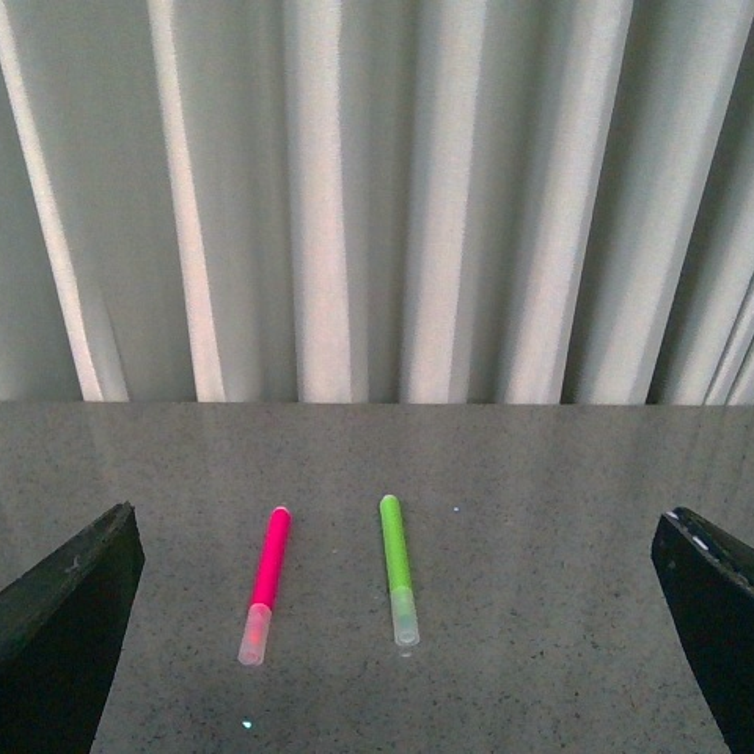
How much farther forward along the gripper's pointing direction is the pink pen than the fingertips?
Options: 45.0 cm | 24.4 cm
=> 24.4 cm
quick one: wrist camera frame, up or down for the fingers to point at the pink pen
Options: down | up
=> down
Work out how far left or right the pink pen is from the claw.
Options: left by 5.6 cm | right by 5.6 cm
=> left by 5.6 cm
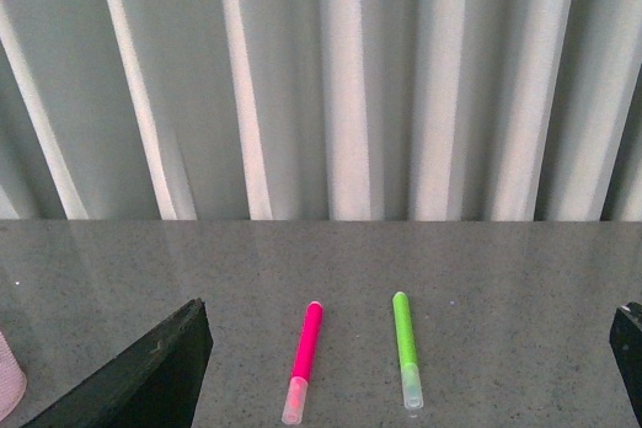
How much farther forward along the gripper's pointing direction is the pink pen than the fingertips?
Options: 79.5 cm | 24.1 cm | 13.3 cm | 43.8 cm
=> 24.1 cm
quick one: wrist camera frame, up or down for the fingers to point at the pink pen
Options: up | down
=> down
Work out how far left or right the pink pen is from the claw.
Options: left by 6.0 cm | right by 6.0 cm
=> left by 6.0 cm
